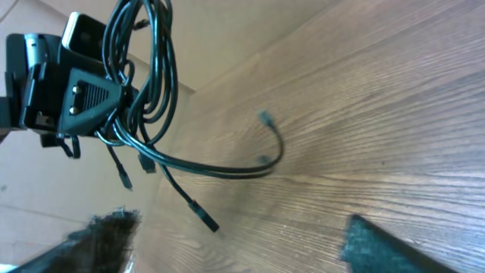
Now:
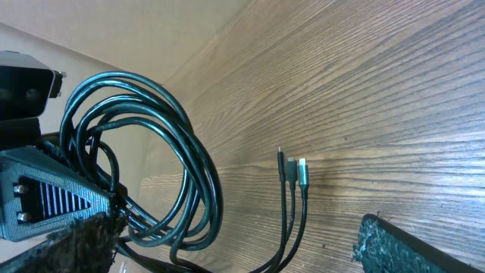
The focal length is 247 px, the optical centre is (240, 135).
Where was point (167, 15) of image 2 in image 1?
[217, 29]
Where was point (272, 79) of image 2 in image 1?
[313, 100]
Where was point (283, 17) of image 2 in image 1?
[330, 46]
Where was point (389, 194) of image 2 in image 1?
[422, 219]
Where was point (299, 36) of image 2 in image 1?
[345, 65]
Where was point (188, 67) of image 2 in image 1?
[225, 79]
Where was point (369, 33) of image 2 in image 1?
[415, 72]
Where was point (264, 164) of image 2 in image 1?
[297, 177]
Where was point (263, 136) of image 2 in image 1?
[298, 152]
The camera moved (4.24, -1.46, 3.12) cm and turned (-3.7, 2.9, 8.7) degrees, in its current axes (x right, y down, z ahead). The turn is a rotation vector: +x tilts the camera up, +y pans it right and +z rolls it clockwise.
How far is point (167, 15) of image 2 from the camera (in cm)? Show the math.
In image 1: (217, 29)
Lens distortion: small
Corrected for the turn = (217, 29) rotated by (3.7, -2.9, -8.7) degrees = (186, 15)
Shift in x = 186 - 167 = 19 px
Pixels from centre = 186 - 240 = -54 px
Depth = (focal length · move right - pixels from centre · move ahead) / shift = (247 · 4.24 - (-54) · 3.12) / 19 = (1047.28 - (-168.48)) / 19 = 1215.76 / 19 = 64.0 cm
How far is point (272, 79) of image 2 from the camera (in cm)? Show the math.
In image 1: (313, 100)
Lens distortion: small
Corrected for the turn = (313, 100) rotated by (3.7, -2.9, -8.7) degrees = (293, 74)
Shift in x = 293 - 272 = 21 px
Pixels from centre = 293 - 240 = 53 px
Depth = (focal length · move right - pixels from centre · move ahead) / shift = (247 · 4.24 - 53 · 3.12) / 21 = (1047.28 - 165.36) / 21 = 881.92 / 21 = 42.0 cm
